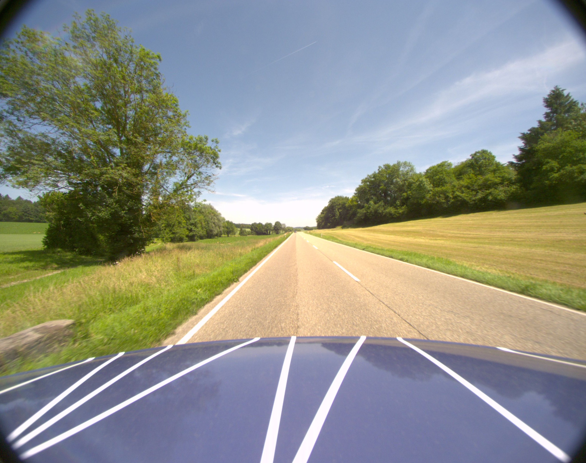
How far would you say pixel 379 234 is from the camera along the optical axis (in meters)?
39.8

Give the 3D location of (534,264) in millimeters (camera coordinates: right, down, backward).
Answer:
(13212, 1697, -11310)

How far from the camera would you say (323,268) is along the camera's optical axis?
9.38 m

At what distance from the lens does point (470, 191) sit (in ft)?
184

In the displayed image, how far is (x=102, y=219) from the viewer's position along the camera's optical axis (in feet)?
52.3

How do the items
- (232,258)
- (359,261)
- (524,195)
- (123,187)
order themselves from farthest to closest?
1. (524,195)
2. (123,187)
3. (232,258)
4. (359,261)

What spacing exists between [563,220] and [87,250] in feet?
185

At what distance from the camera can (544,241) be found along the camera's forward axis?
17192mm

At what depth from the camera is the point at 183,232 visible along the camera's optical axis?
248 feet

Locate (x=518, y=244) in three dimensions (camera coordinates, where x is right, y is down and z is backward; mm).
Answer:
(18989, 888, -17413)

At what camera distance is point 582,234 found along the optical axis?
57.6ft

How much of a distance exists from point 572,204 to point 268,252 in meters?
57.2

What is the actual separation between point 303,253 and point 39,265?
21.8 metres

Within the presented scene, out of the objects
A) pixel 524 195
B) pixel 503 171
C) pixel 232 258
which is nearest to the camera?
pixel 232 258

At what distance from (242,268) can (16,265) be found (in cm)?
2154

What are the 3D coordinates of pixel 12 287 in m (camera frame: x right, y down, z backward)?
(-14.46, 2.77, -10.55)

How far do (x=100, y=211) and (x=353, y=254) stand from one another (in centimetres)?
1955

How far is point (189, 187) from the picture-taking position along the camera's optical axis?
26.2m

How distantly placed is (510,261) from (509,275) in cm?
376

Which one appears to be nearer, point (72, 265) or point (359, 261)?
point (359, 261)

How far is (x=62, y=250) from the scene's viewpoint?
23213mm

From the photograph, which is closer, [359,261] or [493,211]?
[359,261]

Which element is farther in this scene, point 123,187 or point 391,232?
point 391,232
